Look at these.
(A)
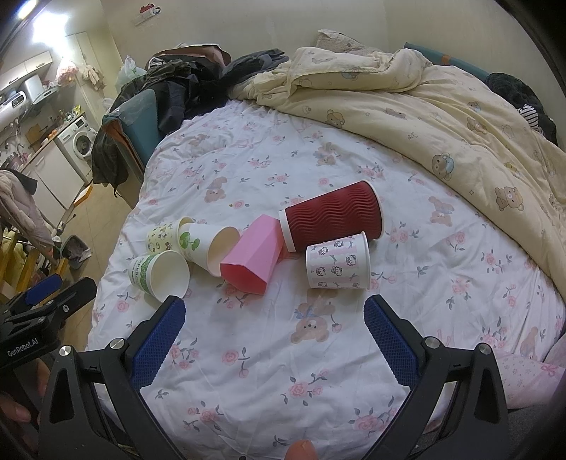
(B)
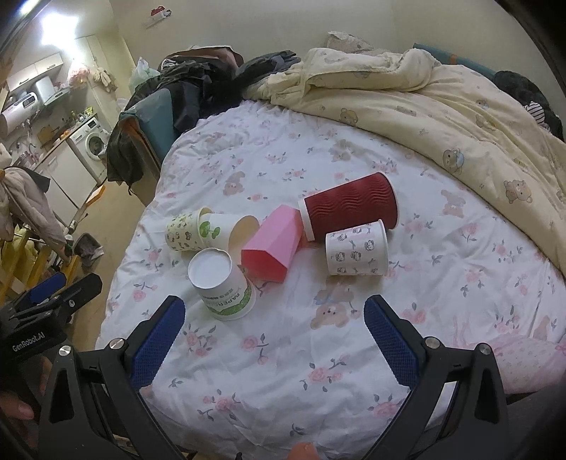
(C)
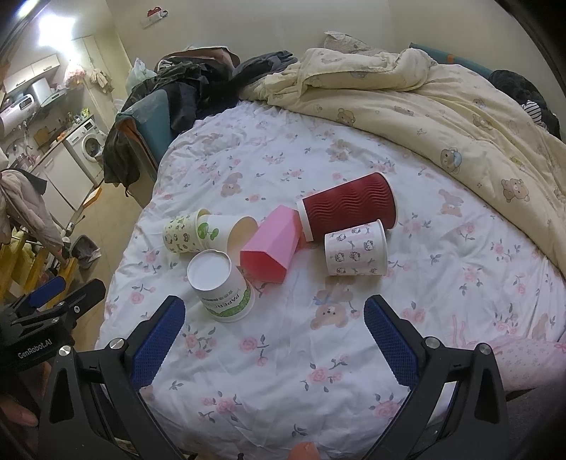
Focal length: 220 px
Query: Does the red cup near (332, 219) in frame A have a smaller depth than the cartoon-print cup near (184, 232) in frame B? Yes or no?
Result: yes
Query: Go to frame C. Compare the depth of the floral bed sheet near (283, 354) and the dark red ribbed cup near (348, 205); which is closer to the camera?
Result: the floral bed sheet
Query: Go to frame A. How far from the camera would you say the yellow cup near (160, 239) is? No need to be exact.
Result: 11 inches
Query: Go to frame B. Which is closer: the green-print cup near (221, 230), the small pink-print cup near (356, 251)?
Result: the small pink-print cup
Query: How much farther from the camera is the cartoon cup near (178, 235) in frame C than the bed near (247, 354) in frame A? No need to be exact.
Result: 3 inches
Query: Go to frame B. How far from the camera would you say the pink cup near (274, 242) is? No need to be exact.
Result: 10 inches
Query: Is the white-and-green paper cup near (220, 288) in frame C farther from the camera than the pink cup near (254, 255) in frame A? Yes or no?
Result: no
